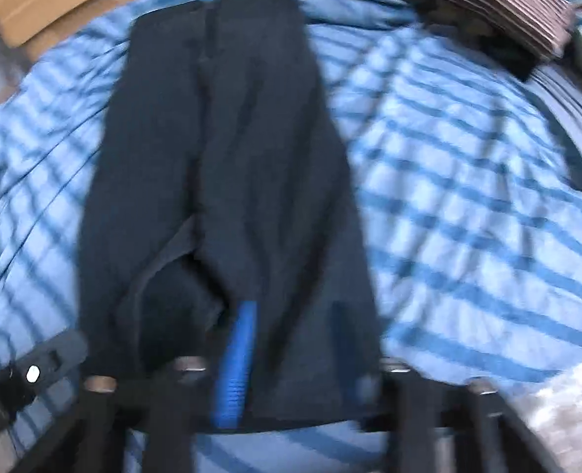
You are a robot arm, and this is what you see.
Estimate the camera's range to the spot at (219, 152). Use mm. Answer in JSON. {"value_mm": 251}
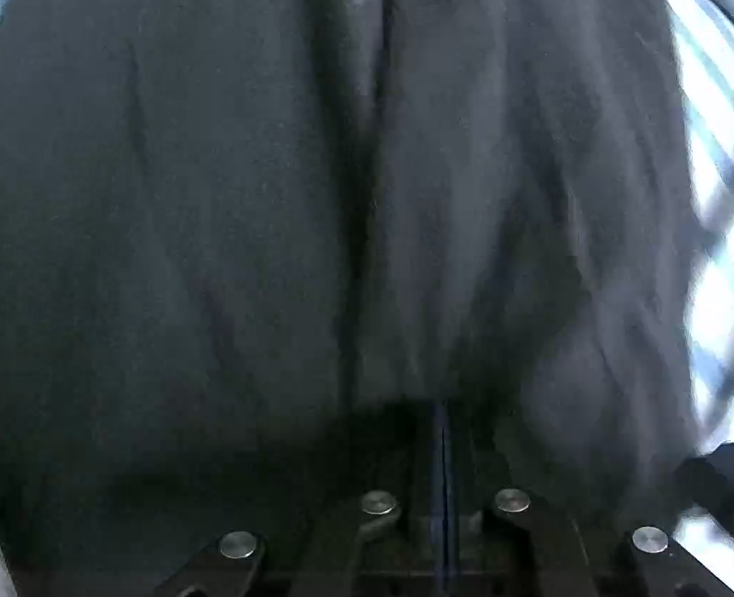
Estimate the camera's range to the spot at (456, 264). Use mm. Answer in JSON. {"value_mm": 139}
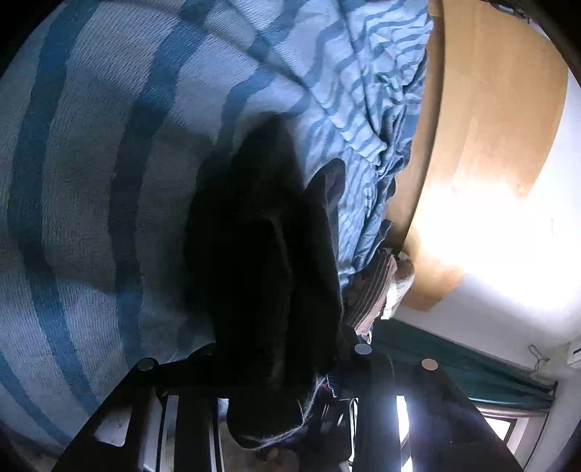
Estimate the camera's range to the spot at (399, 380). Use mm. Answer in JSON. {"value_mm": 61}
